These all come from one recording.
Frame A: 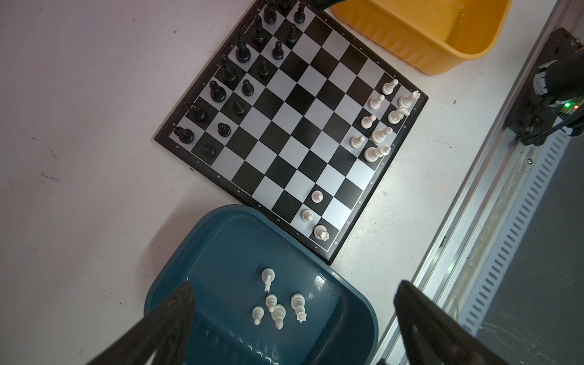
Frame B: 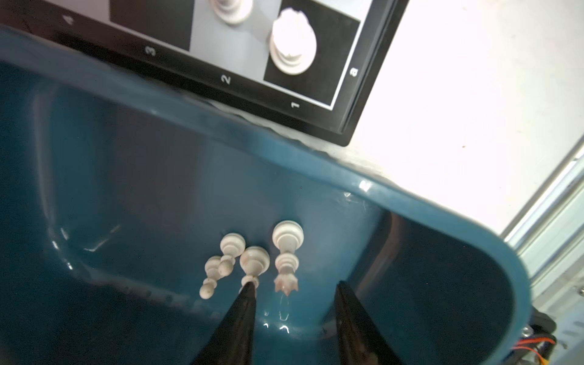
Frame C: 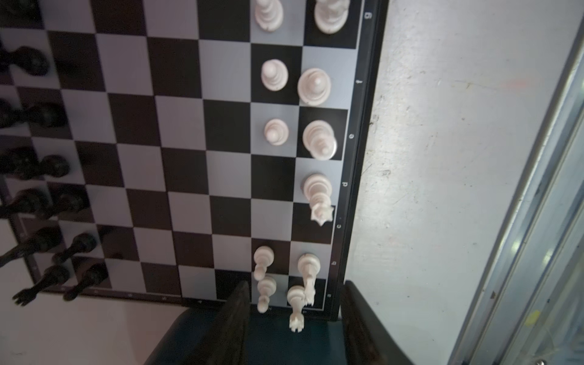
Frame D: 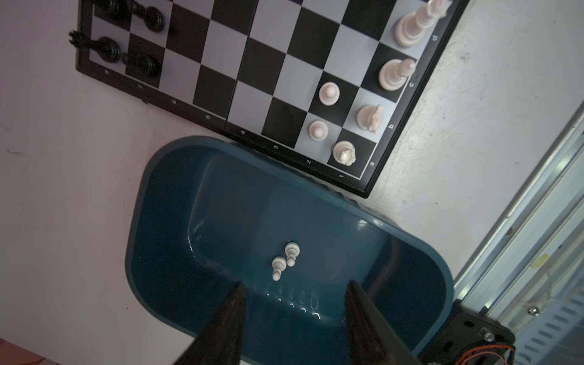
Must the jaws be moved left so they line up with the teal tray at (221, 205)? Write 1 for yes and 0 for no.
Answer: 1
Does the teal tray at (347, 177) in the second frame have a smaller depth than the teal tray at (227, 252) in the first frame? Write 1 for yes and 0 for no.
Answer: 1
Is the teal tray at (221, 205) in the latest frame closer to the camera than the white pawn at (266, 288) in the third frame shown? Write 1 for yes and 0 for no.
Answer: 0
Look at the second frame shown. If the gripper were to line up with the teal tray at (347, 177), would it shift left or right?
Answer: right
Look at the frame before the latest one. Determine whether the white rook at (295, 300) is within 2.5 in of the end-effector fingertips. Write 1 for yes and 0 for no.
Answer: 0
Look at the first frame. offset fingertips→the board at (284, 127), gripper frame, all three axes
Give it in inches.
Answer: 0.3 left; 0.8 up; 8.8 forward
